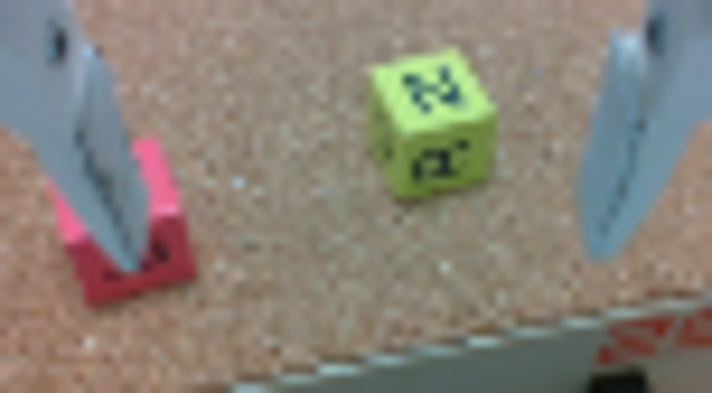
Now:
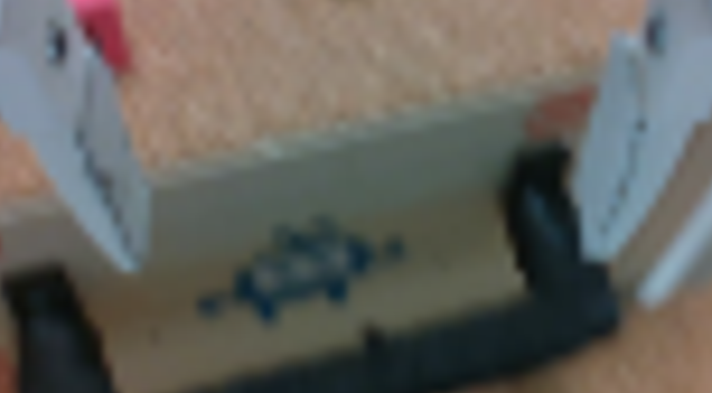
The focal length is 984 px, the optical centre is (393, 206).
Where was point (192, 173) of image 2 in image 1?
[246, 391]
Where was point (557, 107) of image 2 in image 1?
[635, 334]
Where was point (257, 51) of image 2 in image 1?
[323, 265]
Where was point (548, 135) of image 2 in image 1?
[623, 362]
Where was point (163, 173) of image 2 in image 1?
[217, 390]
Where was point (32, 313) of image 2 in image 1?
out of view
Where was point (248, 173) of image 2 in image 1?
[304, 392]
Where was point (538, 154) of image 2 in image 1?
[615, 381]
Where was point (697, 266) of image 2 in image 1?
out of view
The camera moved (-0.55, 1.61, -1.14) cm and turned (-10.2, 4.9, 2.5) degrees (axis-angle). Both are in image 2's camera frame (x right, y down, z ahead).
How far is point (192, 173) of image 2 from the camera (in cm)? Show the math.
In image 1: (246, 391)
Lens distortion: small
Corrected for the turn = (246, 391) rotated by (10.2, -4.9, -2.5) degrees = (166, 223)
Shift in y = 223 - 173 = 50 px
Pixels from centre = 223 - 206 = 17 px
Depth = (focal length * move down - pixels from centre * move ahead) / shift = (984 * 1.61 - 17 * (-1.14)) / 50 = (1584.24 - (-19.38)) / 50 = 1603.62 / 50 = 32.1 cm
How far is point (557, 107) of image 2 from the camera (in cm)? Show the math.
In image 1: (635, 334)
Lens distortion: small
Corrected for the turn = (635, 334) rotated by (10.2, -4.9, -2.5) degrees = (547, 149)
Shift in y = 149 - 107 = 42 px
Pixels from centre = 149 - 206 = -57 px
Depth = (focal length * move down - pixels from centre * move ahead) / shift = (984 * 1.61 - (-57) * (-1.14)) / 42 = (1584.24 - 64.98) / 42 = 1519.26 / 42 = 36.2 cm
